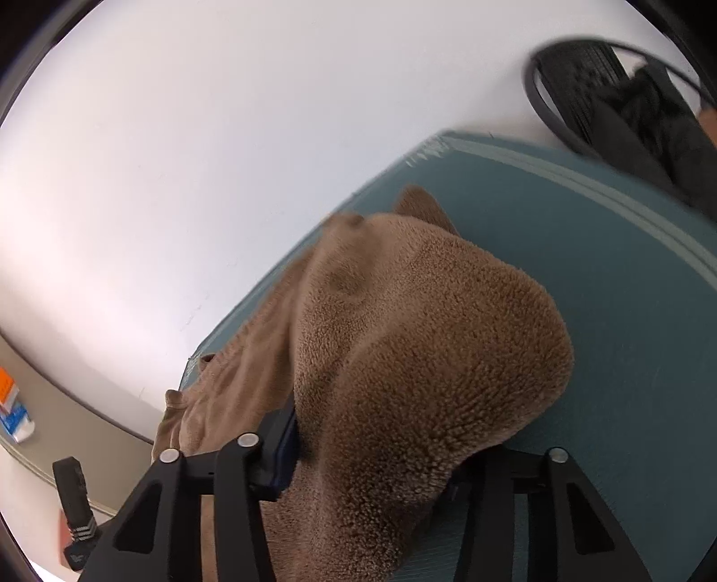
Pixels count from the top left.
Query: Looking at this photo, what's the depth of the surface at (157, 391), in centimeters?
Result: roughly 79.7 centimeters
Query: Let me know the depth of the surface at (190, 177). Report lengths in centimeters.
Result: roughly 39.6 centimeters
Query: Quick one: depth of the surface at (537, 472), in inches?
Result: roughly 2.5 inches
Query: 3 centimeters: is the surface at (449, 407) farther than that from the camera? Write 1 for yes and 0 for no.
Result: 1
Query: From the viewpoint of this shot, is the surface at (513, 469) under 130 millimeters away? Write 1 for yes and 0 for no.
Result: 1
